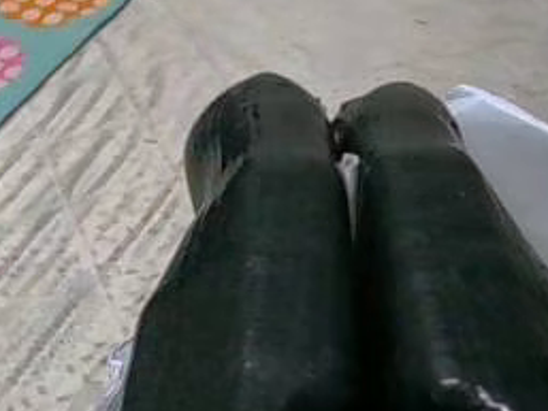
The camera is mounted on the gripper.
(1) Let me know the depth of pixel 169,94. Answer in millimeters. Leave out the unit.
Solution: 835
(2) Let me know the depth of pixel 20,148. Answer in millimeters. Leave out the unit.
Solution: 773
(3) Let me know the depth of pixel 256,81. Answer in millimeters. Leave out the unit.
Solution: 101
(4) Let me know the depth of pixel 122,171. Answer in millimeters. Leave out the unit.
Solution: 751
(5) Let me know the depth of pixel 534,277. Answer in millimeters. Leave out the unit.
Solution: 68
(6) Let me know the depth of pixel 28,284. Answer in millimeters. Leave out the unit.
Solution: 655
